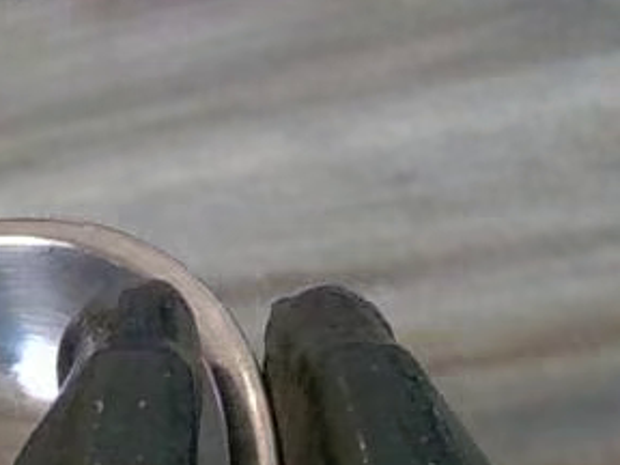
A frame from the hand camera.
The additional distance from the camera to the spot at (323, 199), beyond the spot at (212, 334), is 11.4 cm.
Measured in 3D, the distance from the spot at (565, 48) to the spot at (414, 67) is 4.3 cm.
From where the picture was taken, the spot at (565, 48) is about 27.3 cm away.
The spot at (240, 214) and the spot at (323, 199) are 2.1 cm apart.
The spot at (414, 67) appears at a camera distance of 28.3 cm.
